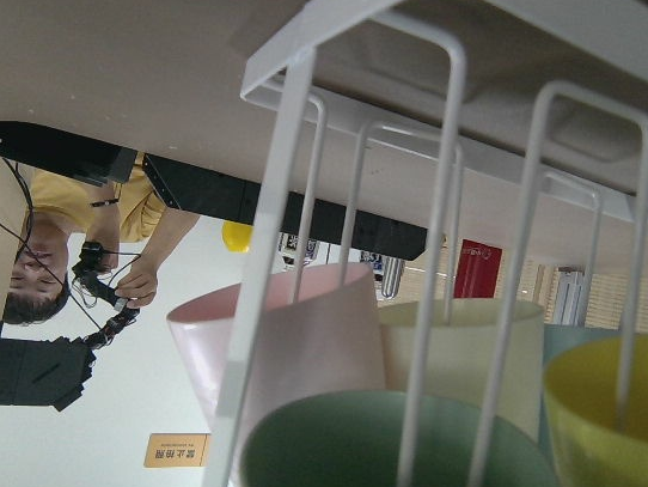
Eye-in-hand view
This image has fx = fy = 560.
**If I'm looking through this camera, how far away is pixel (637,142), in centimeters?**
20.8 centimeters

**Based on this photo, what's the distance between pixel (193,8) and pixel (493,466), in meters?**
0.163 meters

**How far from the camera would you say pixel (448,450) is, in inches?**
6.7 inches

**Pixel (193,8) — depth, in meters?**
0.170 meters

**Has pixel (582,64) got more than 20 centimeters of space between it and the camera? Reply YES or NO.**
NO

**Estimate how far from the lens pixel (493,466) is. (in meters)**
0.160 meters

